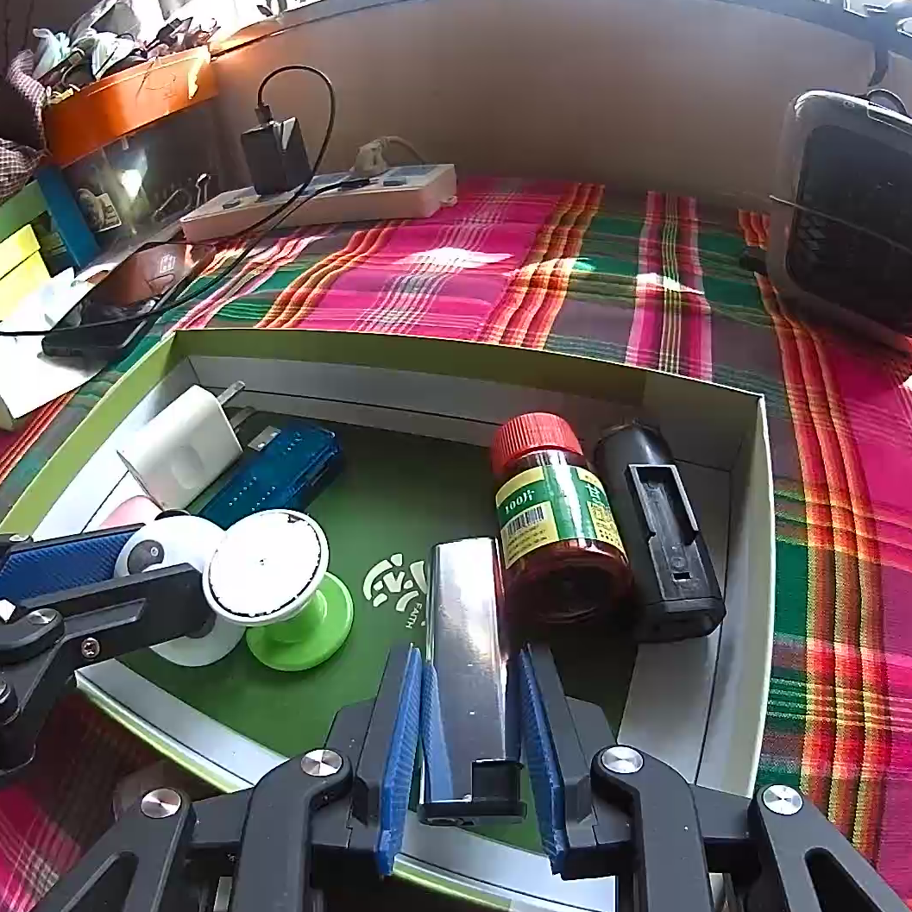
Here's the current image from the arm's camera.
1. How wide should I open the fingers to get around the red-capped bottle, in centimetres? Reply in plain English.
The true width of the red-capped bottle is 2.9 centimeters.
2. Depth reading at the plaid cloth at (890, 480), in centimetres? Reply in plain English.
The camera sees the plaid cloth at (890, 480) at a depth of 16.3 centimeters.
